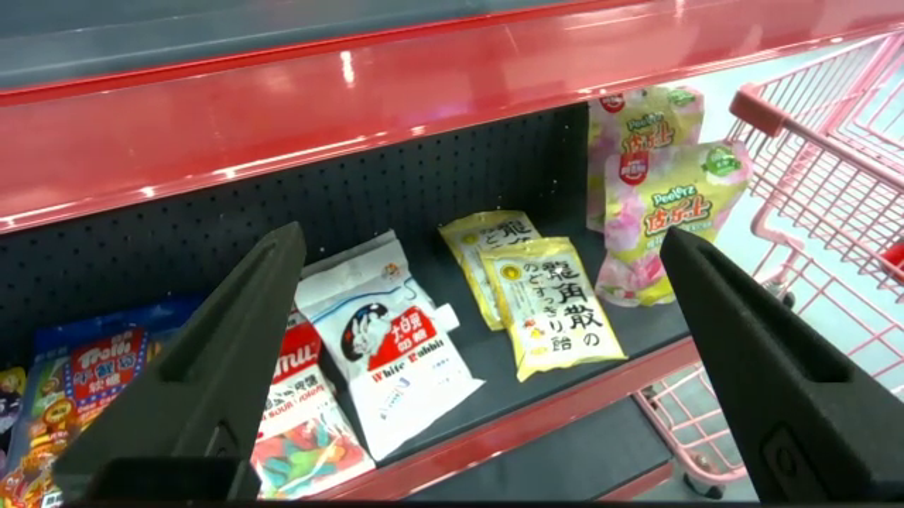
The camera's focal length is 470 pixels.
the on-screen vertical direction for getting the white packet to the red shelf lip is up
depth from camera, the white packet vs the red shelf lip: farther
